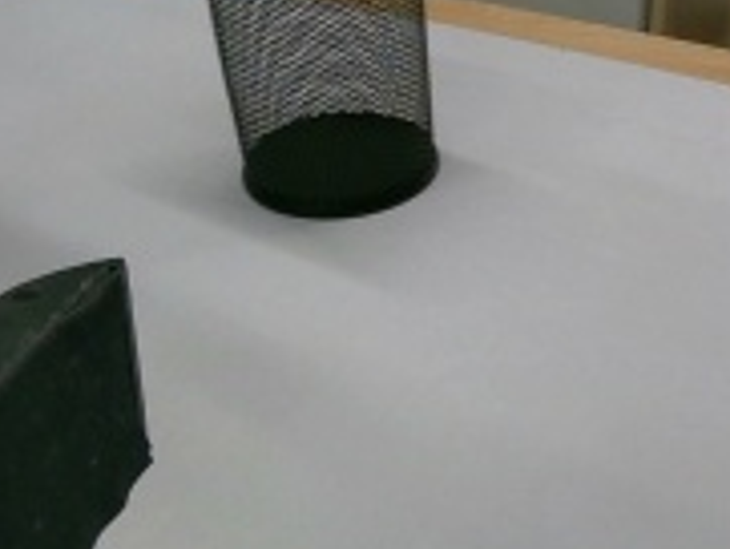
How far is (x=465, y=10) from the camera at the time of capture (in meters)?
0.586

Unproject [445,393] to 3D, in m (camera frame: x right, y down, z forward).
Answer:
(0.024, 0.035, 0.260)

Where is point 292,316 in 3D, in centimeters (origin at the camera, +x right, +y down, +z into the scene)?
(-2.3, 1.4, 29.7)

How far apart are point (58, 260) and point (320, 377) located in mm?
126

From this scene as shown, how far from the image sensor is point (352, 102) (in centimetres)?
32.1

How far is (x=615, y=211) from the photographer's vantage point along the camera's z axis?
1.084 feet

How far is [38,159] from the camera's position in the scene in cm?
41.0

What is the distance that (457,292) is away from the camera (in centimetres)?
29.8

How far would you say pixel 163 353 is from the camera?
11.37 inches

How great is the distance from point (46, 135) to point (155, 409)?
21.4 centimetres

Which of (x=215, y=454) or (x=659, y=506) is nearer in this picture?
(x=659, y=506)

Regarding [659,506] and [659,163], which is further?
[659,163]

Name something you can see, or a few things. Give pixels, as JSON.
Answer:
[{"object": "mesh cup", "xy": [324, 74]}]

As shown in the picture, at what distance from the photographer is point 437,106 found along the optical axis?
1.380 feet

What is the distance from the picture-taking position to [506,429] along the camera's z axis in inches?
9.66

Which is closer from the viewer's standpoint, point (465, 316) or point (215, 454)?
point (215, 454)

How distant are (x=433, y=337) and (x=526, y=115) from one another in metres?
0.164

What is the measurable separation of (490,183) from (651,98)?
0.109 meters
